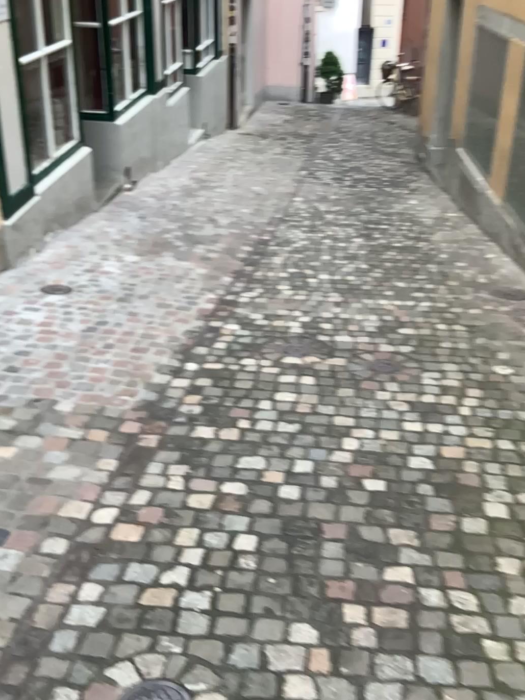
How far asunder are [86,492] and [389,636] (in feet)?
3.89

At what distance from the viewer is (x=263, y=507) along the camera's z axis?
2.86 metres

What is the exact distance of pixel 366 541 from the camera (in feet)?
8.79

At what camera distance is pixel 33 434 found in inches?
127

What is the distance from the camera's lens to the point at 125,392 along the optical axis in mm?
3625

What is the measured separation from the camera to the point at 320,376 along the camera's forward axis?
386cm

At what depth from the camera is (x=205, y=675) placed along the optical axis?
2122 millimetres

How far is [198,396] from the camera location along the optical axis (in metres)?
3.63

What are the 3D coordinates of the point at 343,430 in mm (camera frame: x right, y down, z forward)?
(334, 333, 3383)

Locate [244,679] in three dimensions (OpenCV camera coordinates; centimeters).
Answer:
(-5, 84, 211)

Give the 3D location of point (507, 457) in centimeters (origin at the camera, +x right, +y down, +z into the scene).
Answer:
(97, 42, 320)

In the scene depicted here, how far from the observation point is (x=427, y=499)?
291 centimetres

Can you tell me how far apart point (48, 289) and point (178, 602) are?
9.01 ft

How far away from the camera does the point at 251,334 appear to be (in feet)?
14.2

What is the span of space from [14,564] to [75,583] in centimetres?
21

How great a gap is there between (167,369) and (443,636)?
78.2 inches
